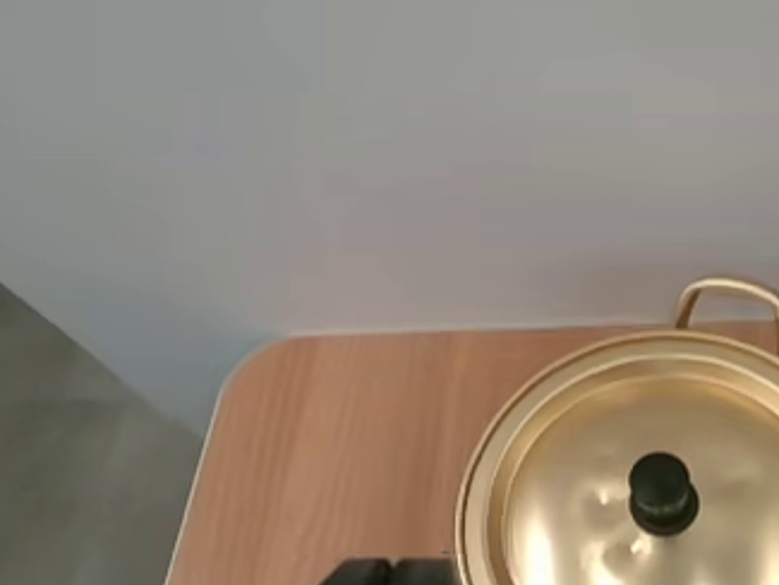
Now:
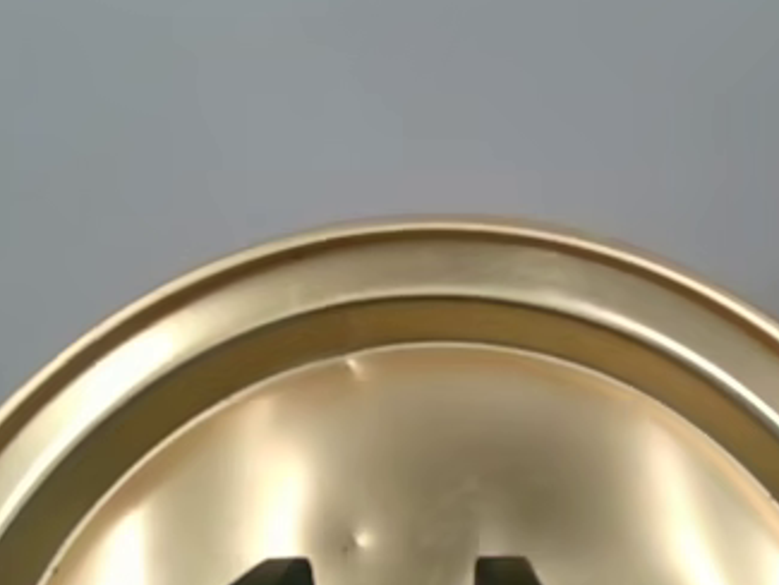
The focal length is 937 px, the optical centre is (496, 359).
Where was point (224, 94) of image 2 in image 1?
out of view
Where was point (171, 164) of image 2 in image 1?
out of view
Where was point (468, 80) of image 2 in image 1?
out of view
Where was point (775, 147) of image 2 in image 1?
out of view
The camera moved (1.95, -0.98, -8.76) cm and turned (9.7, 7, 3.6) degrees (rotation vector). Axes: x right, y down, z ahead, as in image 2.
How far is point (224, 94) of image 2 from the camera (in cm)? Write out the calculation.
Match in image 1: out of view, so can't triangulate
Depth by eye: about 36.9 cm
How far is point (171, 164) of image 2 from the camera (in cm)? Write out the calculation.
Match in image 1: out of view, so can't triangulate
Depth by eye: about 39.5 cm
